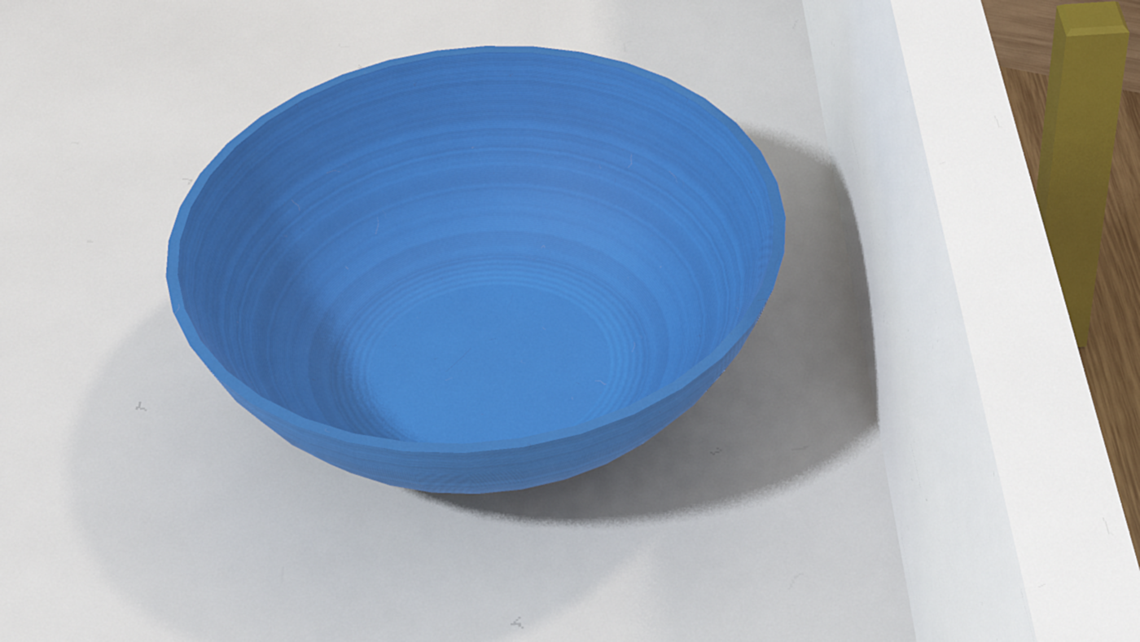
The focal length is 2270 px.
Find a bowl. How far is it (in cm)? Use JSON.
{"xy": [477, 264], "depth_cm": 63.4}
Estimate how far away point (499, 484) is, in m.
0.54
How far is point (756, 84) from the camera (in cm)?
69.7
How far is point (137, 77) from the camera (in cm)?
71.7
